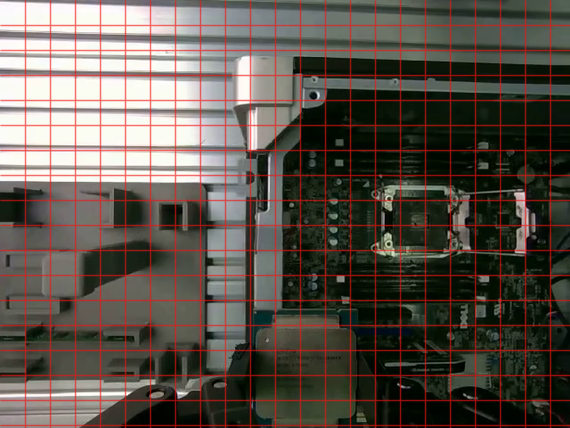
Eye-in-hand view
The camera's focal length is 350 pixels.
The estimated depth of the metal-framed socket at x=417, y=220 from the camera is 36.7 centimetres.
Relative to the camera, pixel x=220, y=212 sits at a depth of 37.9 centimetres.
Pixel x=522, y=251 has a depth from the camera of 31.7 centimetres.
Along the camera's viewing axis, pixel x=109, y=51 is 37.3 centimetres out.
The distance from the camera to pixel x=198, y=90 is 37.7 centimetres.
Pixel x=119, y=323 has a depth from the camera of 36.9 centimetres.
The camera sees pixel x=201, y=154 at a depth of 37.8 centimetres.
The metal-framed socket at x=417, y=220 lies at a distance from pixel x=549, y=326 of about 18.8 centimetres.
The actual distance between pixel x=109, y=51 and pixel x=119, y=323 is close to 28.8 centimetres.
